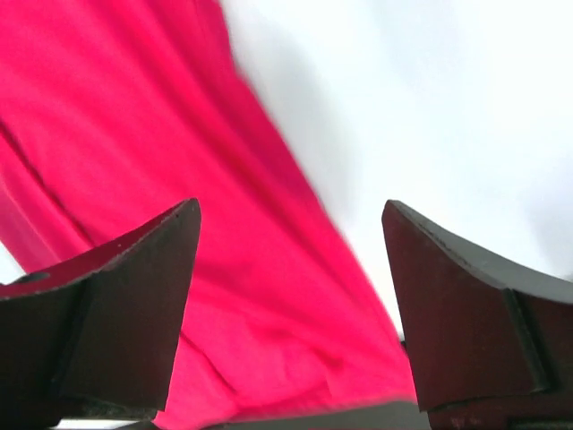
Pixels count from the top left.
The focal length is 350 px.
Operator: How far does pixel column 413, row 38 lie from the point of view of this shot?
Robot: 24.1 centimeters
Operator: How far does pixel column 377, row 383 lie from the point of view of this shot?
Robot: 30.3 centimeters
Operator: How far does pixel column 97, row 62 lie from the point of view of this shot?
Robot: 27.6 centimeters
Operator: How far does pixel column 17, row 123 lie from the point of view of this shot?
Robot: 30.2 centimeters
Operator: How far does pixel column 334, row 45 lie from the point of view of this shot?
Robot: 25.2 centimeters
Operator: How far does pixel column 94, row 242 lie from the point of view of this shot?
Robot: 32.1 centimeters
